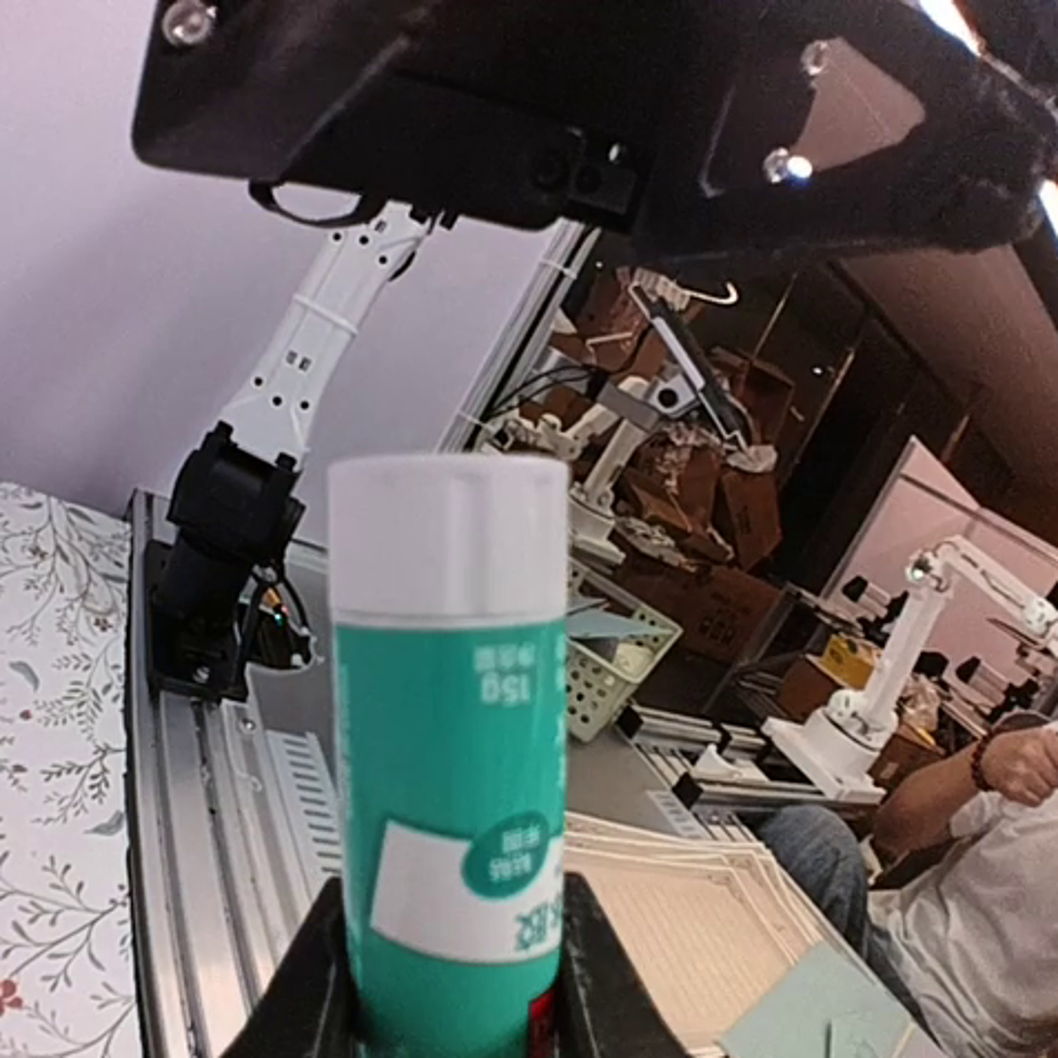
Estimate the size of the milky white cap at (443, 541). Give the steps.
True span ≈ 2.0 cm
Edges: (329, 541), (566, 541)
Apparent span = 566 − 329 = 237 px
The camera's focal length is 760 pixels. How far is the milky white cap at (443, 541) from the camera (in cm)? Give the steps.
Depth = focal length × true span ÷ apparent span = 760 × 2.0 ÷ 237 = 6.4 cm
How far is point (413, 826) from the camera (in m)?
0.06
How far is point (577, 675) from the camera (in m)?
0.69
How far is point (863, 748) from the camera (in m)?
0.82
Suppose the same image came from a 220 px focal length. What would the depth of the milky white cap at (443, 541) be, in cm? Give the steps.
Depth = focal length × true span ÷ apparent span = 220 × 2.0 ÷ 237 = 1.9 cm
